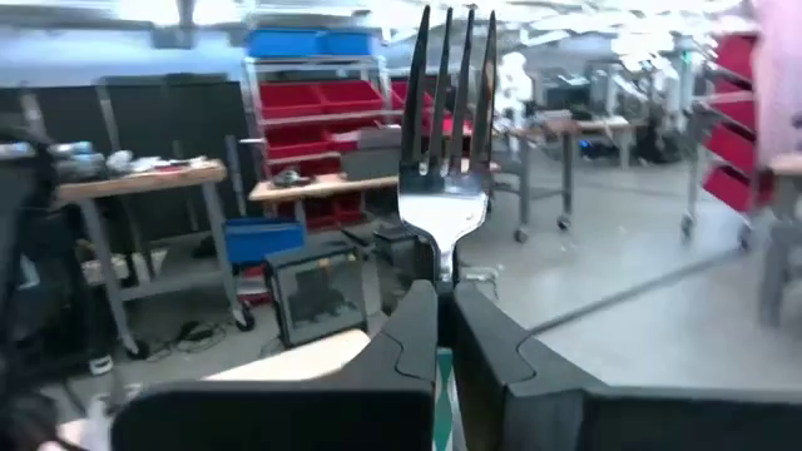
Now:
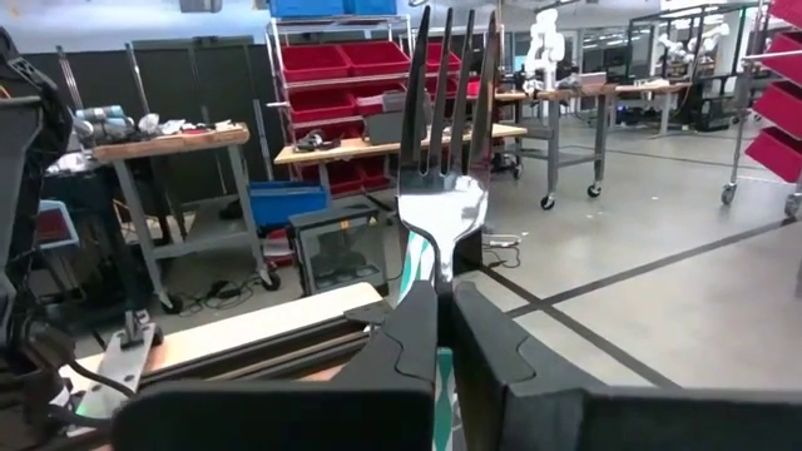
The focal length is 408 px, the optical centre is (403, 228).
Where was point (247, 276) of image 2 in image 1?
[220, 316]
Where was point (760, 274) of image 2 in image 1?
[723, 302]
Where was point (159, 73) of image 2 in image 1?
[131, 109]
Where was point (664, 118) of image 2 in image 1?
[624, 153]
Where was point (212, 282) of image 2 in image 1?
[182, 324]
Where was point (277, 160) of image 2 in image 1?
[252, 197]
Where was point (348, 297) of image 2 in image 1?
[343, 345]
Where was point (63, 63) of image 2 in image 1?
[27, 97]
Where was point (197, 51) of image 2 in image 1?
[170, 88]
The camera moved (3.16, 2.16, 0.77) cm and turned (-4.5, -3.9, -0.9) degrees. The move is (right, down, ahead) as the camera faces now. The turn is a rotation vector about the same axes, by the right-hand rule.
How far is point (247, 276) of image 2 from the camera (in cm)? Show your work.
Match in image 1: (220, 316)
Lens distortion: small
Corrected for the turn = (220, 316) rotated by (4.5, 3.9, 0.9) degrees = (254, 278)
Disparity in x = 254 - 247 = 7 px, too small to triangulate
Depth by eye: about 275.7 cm
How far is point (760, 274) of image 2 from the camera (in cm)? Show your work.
Match in image 1: (723, 302)
Lens distortion: small
Corrected for the turn = (723, 302) rotated by (4.5, 3.9, 0.9) degrees = (765, 278)
Disparity in x = 765 - 760 = 5 px, too small to triangulate
Depth by eye: about 216.9 cm
